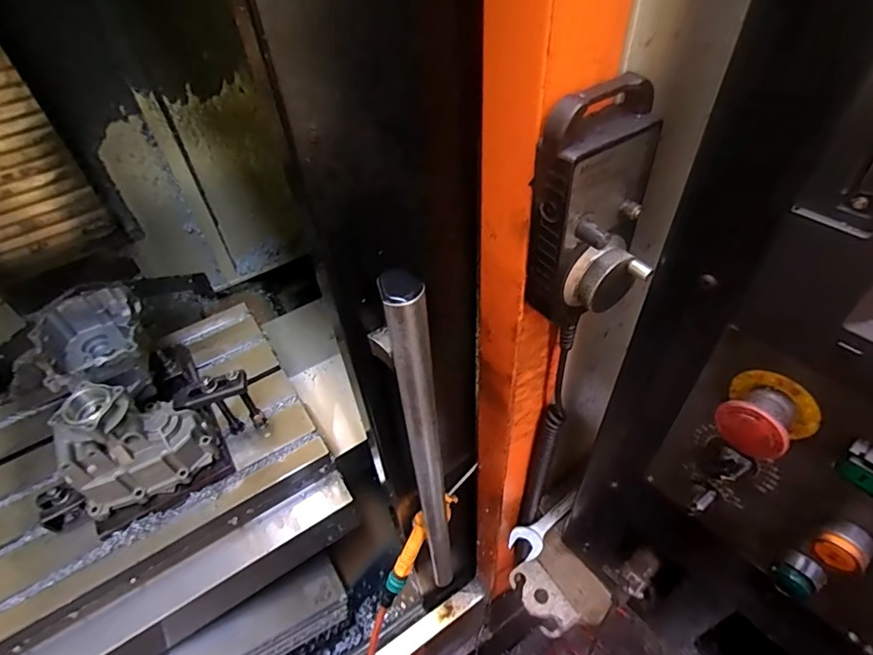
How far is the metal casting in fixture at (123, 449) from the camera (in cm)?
87.2
